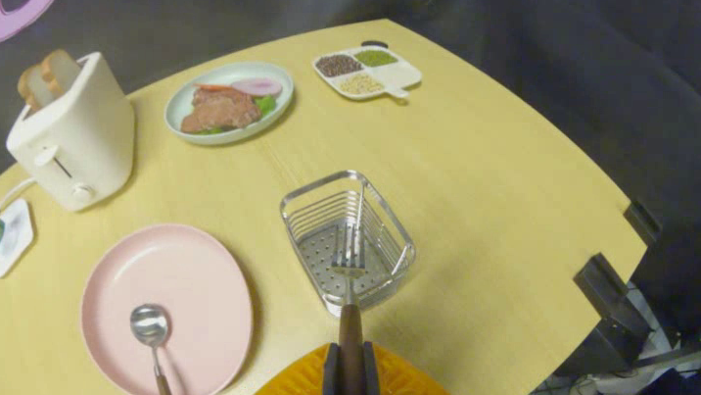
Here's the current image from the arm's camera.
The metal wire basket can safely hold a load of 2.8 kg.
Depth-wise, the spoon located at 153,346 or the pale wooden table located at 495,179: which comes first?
the spoon
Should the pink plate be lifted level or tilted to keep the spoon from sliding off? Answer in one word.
Level
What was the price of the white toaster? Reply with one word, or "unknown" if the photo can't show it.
Unknown
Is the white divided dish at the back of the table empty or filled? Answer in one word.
Filled
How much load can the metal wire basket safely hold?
The metal wire basket can safely hold 2.8 kg.
